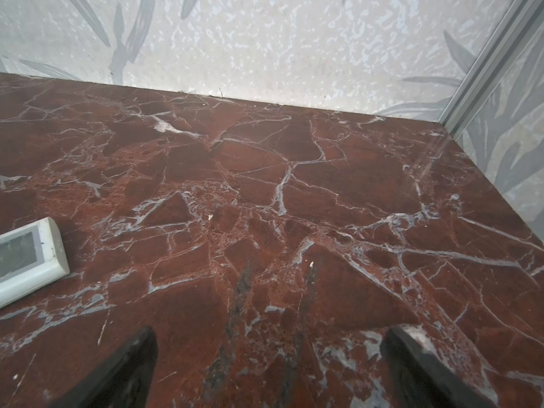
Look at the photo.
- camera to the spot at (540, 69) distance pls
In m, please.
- About 0.313 meters.
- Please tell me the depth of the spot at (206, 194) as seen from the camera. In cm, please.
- I'd say 23.8 centimeters.
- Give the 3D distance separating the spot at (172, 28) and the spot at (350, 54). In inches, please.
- Close to 11.2 inches.
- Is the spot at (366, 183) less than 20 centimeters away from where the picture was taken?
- No.
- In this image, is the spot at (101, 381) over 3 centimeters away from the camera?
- Yes.
